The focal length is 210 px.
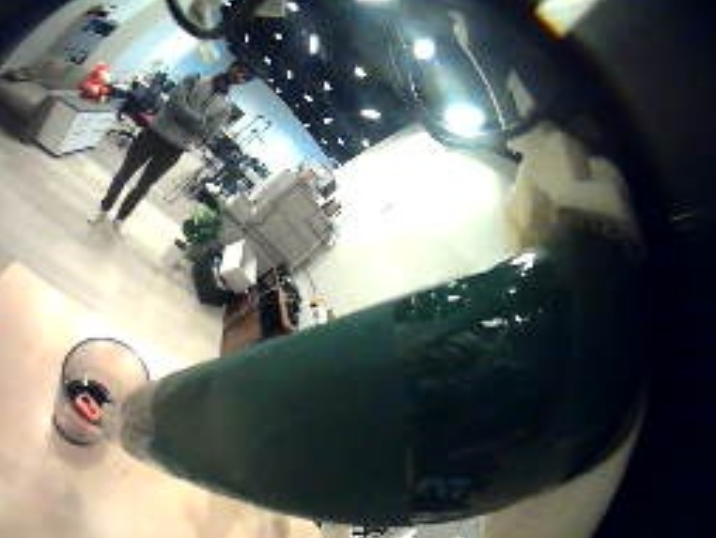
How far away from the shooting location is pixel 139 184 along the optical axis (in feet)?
3.318

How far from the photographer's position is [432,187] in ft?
7.391

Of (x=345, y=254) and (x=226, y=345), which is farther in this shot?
(x=345, y=254)

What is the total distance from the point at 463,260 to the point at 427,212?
64.4 centimetres

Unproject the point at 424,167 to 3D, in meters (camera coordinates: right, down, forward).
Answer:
(0.821, -1.181, 2.503)

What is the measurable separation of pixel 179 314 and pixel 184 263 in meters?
0.698

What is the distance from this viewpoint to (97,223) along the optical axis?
2.696ft

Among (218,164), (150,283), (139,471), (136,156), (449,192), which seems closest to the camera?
(139,471)

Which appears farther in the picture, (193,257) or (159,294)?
(193,257)

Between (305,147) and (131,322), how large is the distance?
21.843 ft

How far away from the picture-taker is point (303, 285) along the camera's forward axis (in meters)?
2.199

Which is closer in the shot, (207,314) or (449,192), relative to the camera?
(207,314)

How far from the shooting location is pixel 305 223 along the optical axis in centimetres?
219.0

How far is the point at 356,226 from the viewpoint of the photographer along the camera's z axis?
241.5cm

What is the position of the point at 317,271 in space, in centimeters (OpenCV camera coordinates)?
(-42.3, 2.2, 225.8)

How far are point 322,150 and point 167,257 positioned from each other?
6225mm

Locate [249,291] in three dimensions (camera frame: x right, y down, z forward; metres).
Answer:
(-1.033, 0.187, 1.862)

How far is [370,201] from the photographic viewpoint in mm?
2577

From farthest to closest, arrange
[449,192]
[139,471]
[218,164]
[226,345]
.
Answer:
[218,164]
[449,192]
[226,345]
[139,471]

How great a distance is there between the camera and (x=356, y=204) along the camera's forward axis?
8.743ft

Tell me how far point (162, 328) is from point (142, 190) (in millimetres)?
1120

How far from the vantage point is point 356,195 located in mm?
2772

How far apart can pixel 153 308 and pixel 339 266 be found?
5.604 feet
